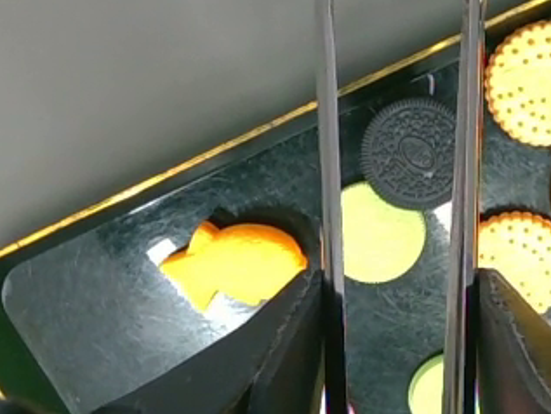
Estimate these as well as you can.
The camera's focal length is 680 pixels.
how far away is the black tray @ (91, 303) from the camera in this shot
about 33.1 cm
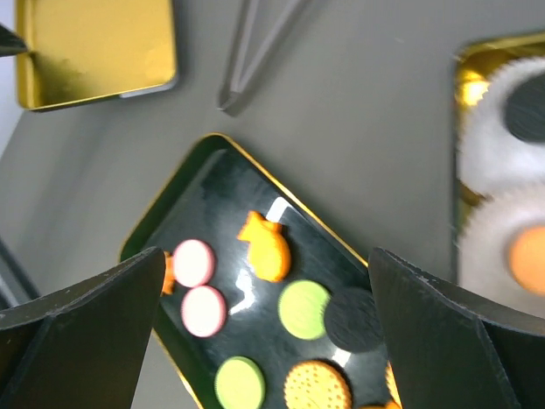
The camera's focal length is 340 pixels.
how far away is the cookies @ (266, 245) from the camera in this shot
about 28.0 cm
